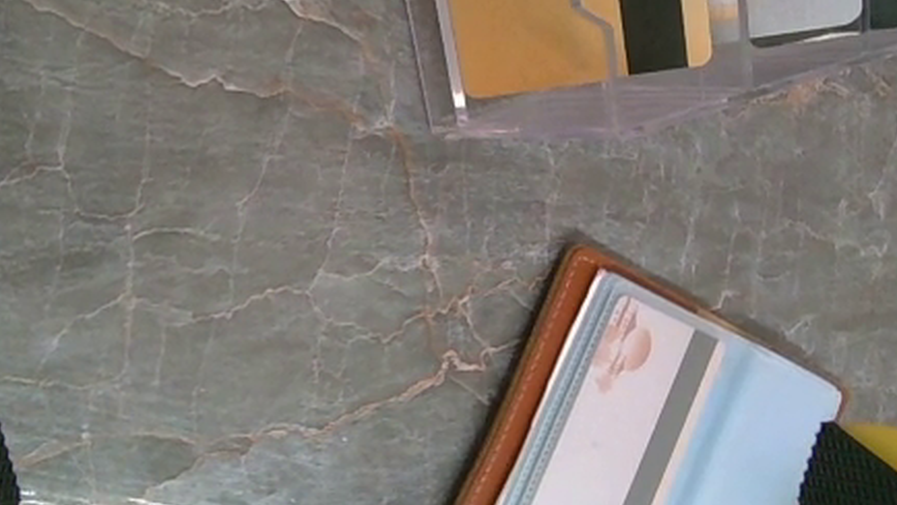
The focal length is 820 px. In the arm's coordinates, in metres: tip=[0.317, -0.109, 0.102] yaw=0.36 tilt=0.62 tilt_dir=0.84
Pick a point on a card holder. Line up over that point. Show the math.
Card holder: pixel (645, 489)
Going straight down, the gripper lands at: (178, 260)
Error right in the image ~ 0.130 m
Error up in the image ~ -0.091 m
Image right, in the arm's axes = (cos(yaw), sin(yaw)) = (cos(0.36), sin(0.36)) = (0.936, 0.352)
Image up, in the arm's axes = (-sin(yaw), cos(yaw)) = (-0.352, 0.936)
Move = error right * image right + error up * image up = 0.130 * (0.936, 0.352) + (-0.091) * (-0.352, 0.936) = (0.154, -0.039) m
New position = tip + move = (0.317, -0.109) + (0.154, -0.039) = (0.471, -0.148) m
Length of the move = sqrt(0.154**2 + (-0.039)**2) = 0.159 m
Lined up to begin with (within 0.02 m)? 0.159 >= 0.02, so no
